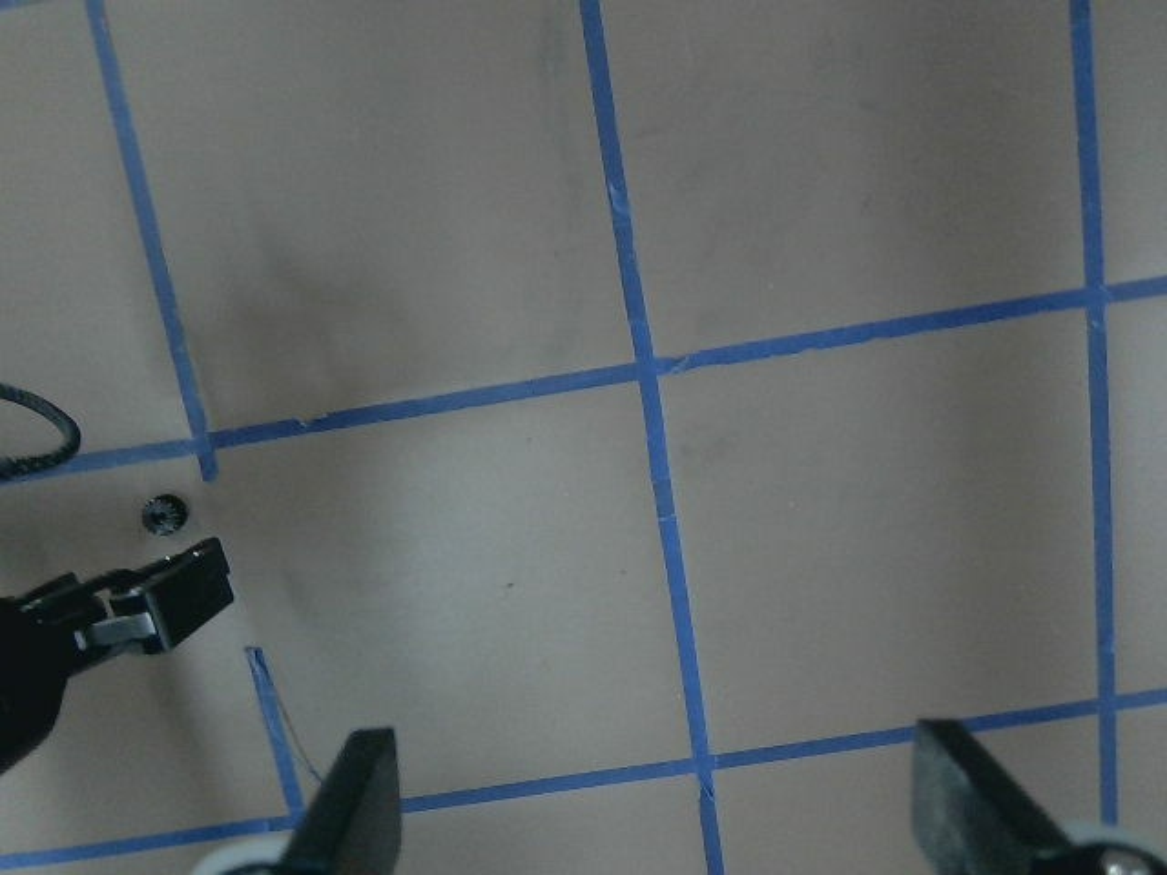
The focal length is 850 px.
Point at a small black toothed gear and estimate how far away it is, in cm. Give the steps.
Position in the image: (165, 514)
Edge pixels: (141, 514), (188, 514)
Apparent span = 188 - 141 = 47 px
True span: about 2.5 cm
Depth = focal length * true span / apparent span = 850 * 2.5 / 47 = 45.2 cm
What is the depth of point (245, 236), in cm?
44.3
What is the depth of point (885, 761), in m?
0.51
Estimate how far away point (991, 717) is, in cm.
49.9
